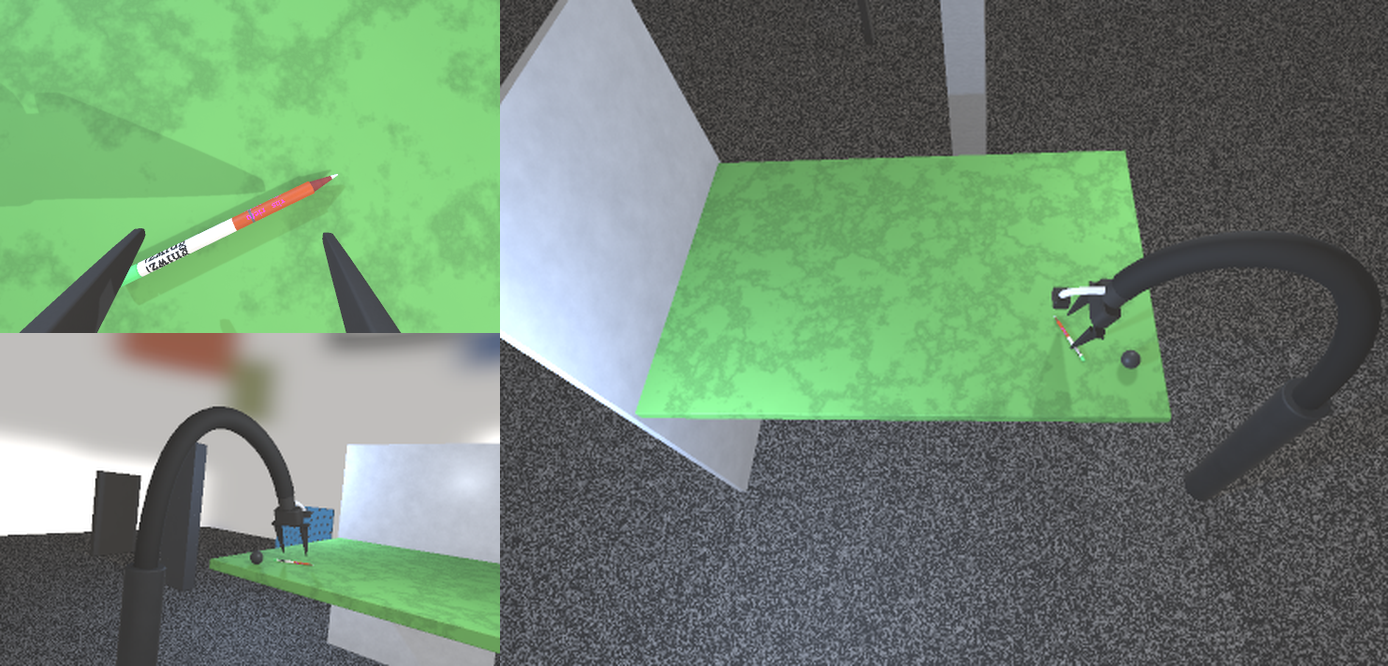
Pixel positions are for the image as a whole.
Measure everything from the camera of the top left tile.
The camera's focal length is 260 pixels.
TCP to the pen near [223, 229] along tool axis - 1.8 cm.
